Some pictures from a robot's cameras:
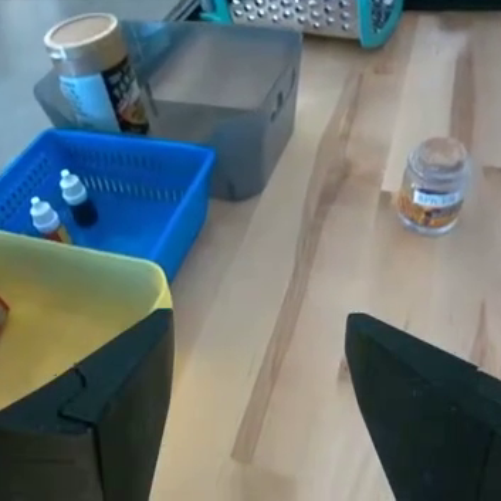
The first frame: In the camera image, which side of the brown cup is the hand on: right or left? Right
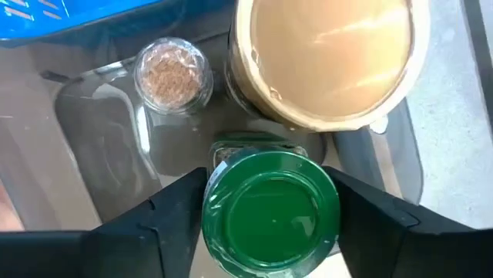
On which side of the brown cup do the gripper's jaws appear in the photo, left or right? Left
